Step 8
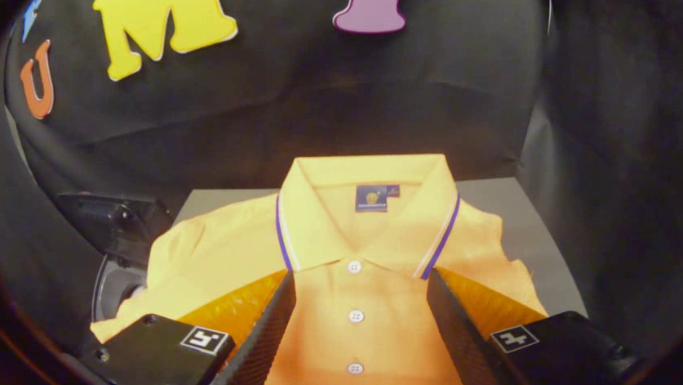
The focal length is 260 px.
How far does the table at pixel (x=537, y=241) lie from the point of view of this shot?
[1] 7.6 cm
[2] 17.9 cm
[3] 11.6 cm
[2] 17.9 cm
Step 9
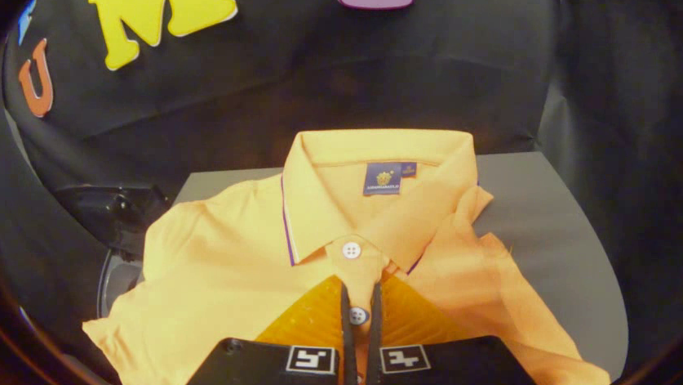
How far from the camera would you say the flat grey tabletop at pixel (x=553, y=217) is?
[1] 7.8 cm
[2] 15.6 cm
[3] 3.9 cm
[2] 15.6 cm
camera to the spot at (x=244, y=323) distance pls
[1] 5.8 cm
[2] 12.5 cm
[2] 12.5 cm
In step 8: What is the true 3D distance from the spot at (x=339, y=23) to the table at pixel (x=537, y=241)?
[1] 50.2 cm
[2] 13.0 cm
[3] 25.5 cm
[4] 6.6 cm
[1] 50.2 cm
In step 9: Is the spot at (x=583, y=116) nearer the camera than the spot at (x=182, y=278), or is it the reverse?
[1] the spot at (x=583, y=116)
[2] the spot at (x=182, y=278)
[2] the spot at (x=182, y=278)
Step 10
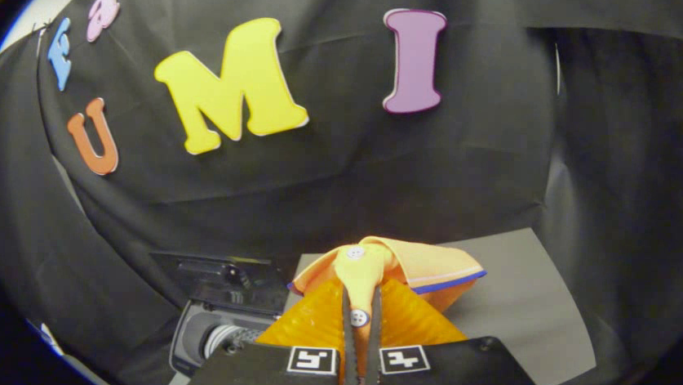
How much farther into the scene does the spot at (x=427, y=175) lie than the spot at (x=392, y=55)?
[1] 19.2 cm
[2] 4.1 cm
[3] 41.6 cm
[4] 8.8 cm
[1] 19.2 cm
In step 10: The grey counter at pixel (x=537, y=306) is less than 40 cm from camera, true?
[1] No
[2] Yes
[2] Yes
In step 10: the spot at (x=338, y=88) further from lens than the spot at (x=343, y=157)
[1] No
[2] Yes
[1] No
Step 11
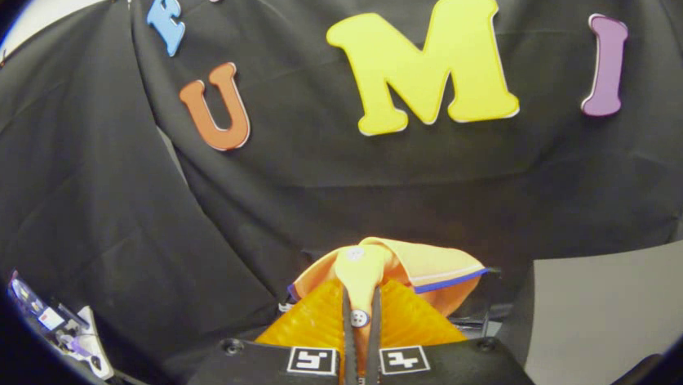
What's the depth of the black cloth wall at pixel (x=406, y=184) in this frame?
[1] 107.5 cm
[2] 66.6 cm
[2] 66.6 cm
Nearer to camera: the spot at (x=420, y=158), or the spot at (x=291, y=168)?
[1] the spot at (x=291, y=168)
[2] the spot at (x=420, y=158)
[2] the spot at (x=420, y=158)
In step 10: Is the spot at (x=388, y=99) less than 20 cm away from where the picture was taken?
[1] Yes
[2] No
[2] No
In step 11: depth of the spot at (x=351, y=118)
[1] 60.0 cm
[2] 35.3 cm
[1] 60.0 cm
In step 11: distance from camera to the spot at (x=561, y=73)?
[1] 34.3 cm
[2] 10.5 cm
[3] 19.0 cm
[1] 34.3 cm
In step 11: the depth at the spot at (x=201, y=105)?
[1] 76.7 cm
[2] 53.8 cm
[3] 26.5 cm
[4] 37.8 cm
[1] 76.7 cm
